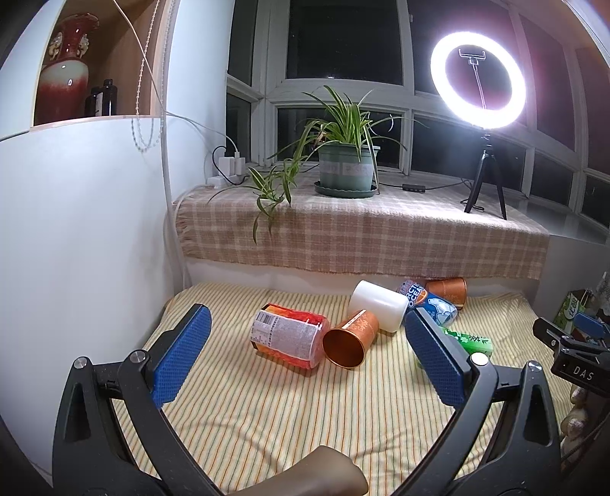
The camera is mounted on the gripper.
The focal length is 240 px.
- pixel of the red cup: (288, 338)
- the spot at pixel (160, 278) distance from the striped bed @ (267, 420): 382 mm
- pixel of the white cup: (379, 305)
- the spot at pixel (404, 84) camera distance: 903 mm
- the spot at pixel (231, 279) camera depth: 517 mm
